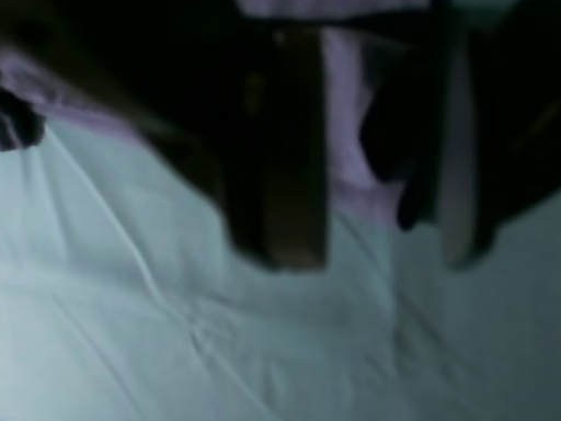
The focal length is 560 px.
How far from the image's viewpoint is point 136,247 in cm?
46.3

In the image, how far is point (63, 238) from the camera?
54.5 centimetres

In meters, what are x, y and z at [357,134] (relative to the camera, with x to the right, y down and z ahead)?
(0.031, -0.033, 0.242)

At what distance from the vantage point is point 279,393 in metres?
0.36

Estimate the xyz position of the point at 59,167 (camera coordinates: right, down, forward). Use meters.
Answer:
(-0.191, -0.038, 0.541)

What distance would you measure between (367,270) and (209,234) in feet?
0.45

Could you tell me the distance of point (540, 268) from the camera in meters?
0.23

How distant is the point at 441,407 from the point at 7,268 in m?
0.50

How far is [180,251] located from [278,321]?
0.11m

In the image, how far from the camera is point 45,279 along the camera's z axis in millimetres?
573

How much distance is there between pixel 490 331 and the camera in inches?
9.73

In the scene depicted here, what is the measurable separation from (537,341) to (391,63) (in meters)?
0.14

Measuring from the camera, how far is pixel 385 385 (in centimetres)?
29.5

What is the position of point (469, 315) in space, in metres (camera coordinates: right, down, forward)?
(0.086, 0.050, 0.254)

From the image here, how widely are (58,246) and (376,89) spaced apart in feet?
1.32

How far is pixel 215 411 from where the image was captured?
15.95 inches

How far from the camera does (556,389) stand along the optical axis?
22.8cm
